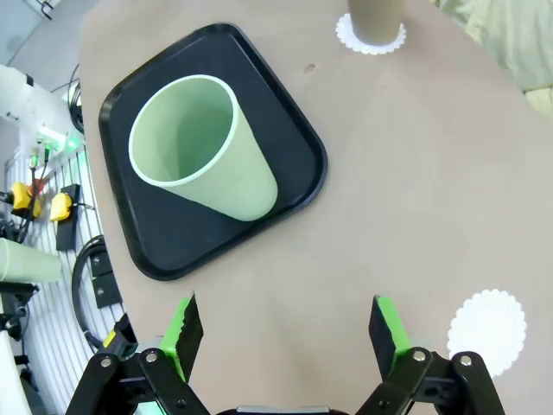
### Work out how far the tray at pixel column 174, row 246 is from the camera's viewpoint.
364mm

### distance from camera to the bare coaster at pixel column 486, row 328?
262mm

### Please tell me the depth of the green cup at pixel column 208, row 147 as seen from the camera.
292mm

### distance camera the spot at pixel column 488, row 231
284mm

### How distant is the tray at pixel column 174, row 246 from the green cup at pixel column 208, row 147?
139mm

